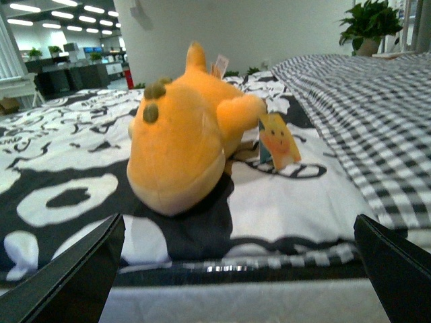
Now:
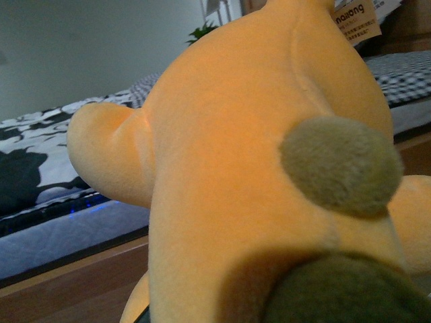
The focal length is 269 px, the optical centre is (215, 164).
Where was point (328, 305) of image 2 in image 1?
on the gripper
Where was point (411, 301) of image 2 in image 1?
on the gripper
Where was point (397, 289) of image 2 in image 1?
on the gripper
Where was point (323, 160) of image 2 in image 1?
moved
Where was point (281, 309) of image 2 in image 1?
on the gripper
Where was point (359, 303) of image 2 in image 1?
on the gripper
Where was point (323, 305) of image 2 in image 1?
on the gripper
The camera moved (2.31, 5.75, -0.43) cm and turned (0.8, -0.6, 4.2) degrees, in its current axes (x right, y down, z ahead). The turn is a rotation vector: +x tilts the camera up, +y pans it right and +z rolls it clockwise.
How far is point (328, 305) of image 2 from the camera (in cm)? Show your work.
In image 1: it moves with the camera, so can't triangulate
Estimated depth ≈ 4.6 cm
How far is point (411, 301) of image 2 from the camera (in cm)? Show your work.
In image 1: it moves with the camera, so can't triangulate
Estimated depth ≈ 4.5 cm
